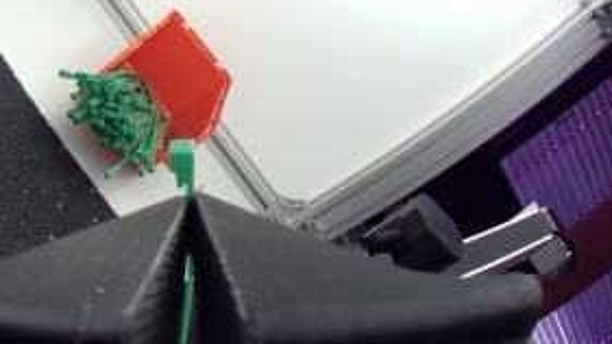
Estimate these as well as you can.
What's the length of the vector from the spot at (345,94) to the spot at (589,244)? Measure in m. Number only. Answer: 2.08
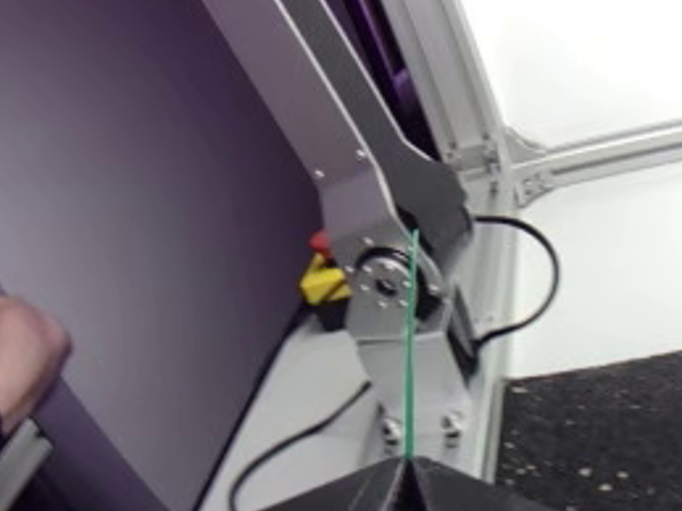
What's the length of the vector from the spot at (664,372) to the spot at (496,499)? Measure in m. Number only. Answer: 0.32
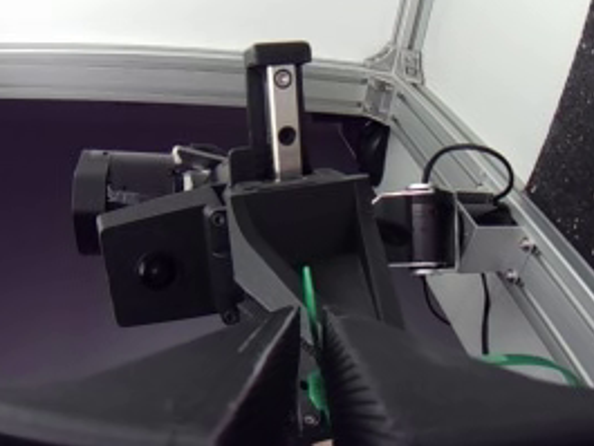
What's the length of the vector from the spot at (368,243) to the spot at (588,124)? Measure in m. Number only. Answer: 0.34
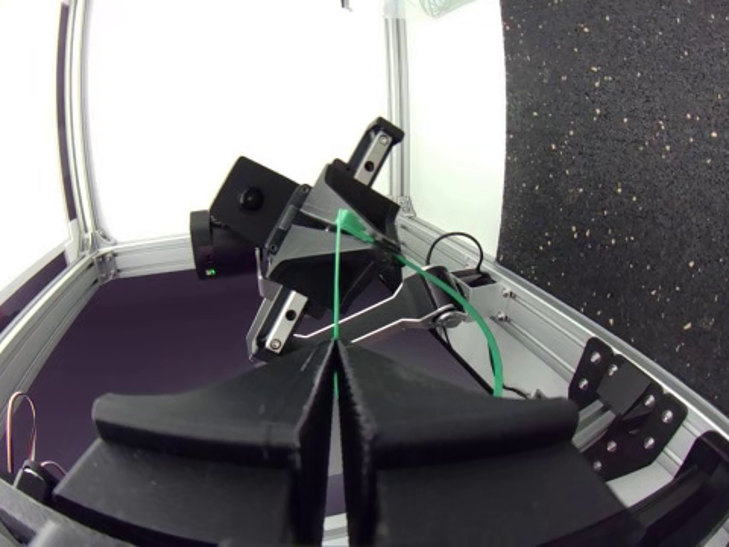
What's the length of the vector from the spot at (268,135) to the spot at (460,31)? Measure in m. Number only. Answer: 0.46
